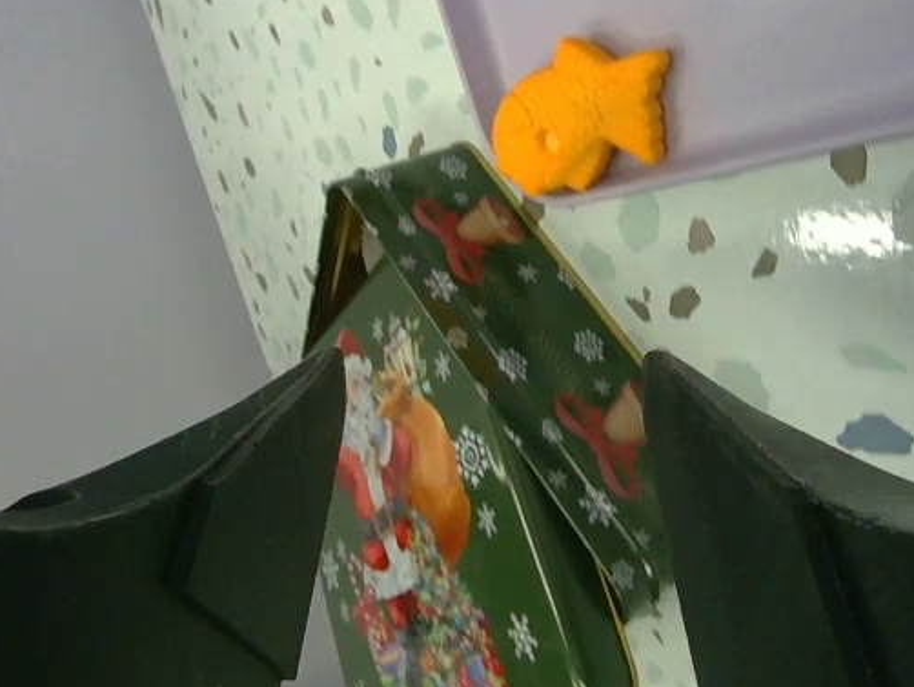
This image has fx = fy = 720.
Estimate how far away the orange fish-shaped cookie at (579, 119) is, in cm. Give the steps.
True span ≈ 4.0 cm
Opposite edges: (574, 188), (585, 41)
Apparent span = √((585 − 574)² + (188 − 41)²) = 147 px
Depth = focal length × true span / apparent span = 720 × 4.0 / 147 = 19.6 cm
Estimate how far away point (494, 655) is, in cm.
21.3
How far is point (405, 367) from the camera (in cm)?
25.2
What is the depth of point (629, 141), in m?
0.187
